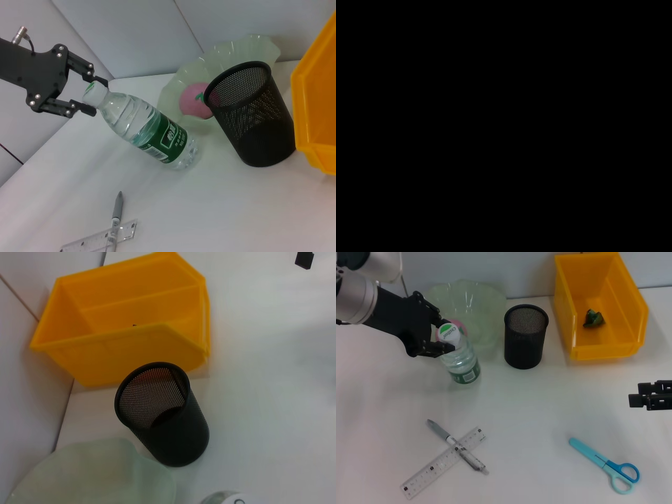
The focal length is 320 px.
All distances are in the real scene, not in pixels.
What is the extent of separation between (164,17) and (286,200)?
0.461 m

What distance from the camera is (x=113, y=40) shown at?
2.745 ft

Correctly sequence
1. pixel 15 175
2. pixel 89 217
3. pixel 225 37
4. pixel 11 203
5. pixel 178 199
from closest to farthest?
pixel 178 199 < pixel 89 217 < pixel 225 37 < pixel 11 203 < pixel 15 175

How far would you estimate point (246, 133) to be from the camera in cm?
36.6

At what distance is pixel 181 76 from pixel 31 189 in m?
0.419

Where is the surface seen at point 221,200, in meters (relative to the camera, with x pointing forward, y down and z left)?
(0.390, 0.091, -0.061)

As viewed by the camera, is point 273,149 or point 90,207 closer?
point 273,149

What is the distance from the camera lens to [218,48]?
592 millimetres

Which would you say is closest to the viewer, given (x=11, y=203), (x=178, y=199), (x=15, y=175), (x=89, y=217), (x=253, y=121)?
(x=253, y=121)

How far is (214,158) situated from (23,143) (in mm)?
623

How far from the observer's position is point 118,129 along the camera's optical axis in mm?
414

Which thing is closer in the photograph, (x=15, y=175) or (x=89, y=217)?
(x=89, y=217)

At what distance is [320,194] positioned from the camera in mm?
326

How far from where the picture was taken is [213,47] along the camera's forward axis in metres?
0.599

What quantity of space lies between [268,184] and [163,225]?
0.467ft

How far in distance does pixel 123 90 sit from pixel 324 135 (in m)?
0.628

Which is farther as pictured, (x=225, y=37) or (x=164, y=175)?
(x=225, y=37)

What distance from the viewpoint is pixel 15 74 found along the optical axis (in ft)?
1.269

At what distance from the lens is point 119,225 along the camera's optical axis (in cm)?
45.5

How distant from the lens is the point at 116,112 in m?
0.408

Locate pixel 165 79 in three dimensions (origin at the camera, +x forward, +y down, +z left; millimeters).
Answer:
(773, -116, 16)

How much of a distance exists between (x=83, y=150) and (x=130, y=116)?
0.347 meters

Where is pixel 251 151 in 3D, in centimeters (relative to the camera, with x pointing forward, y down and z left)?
(38.3, 3.0, -9.6)
